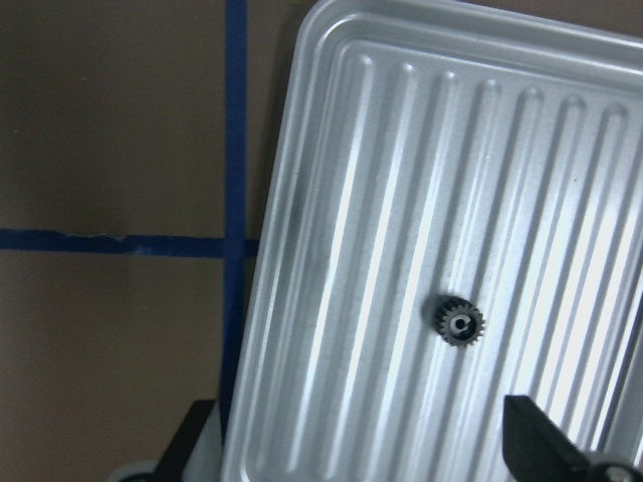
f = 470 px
Robot: what's my move to the small dark bearing gear at <459, 324> in my own frame, on all axes? No need to be exact.
Right: 5 cm, up: 1 cm, forward: 6 cm.
You're trying to reach the ribbed metal tray at <383, 151>. Move left or right?
Right.
In this camera frame, is the ribbed metal tray at <383, 151> above or below where the gripper is pointing, i.e. should it move up or down?
Up.
